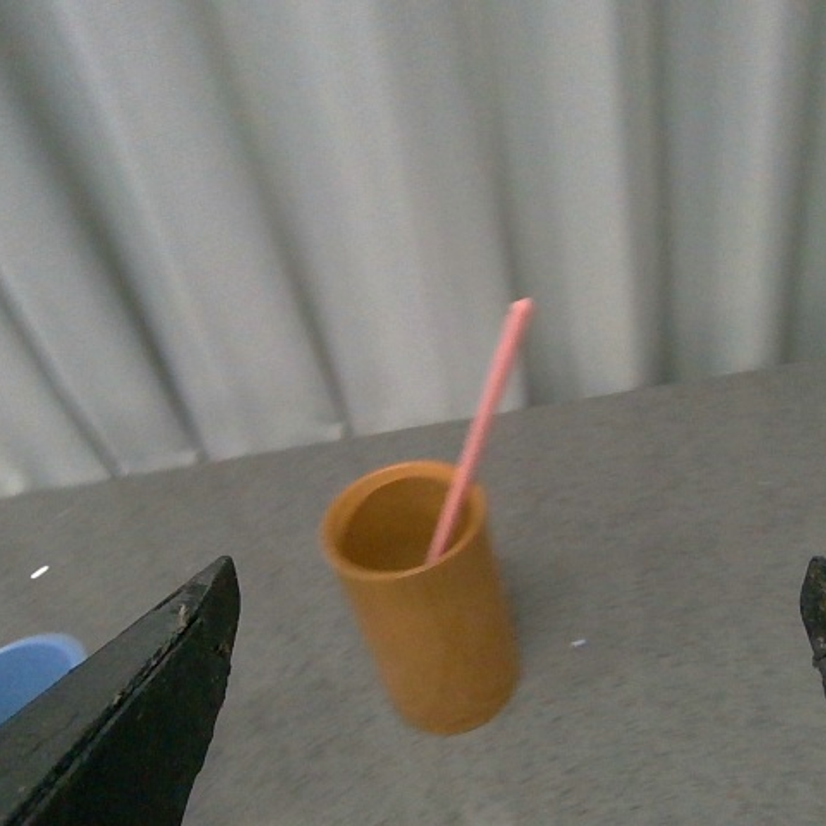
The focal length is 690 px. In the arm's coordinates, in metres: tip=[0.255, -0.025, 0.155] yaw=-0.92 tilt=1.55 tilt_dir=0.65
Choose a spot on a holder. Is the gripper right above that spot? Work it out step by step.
Holder: at (425, 603)
Going straight down, the gripper lands: below the image
Error right in the image: about -0.053 m
Error up in the image: about 0.153 m
Image right, in the arm's axes = (cos(yaw), sin(yaw)) = (cos(-0.92), sin(-0.92)) = (0.606, -0.796)
Image up, in the arm's axes = (-sin(yaw), cos(yaw)) = (0.796, 0.606)
Move = error right * image right + error up * image up = -0.053 * (0.606, -0.796) + 0.153 * (0.796, 0.606) = (0.090, 0.135) m
Target = tip + move = (0.255, -0.025) + (0.090, 0.135) = (0.345, 0.110) m
Length of the move = sqrt(0.090^2 + 0.135^2) = 0.162 m
Lined up (within 0.02 m)? 0.162 >= 0.02, so no
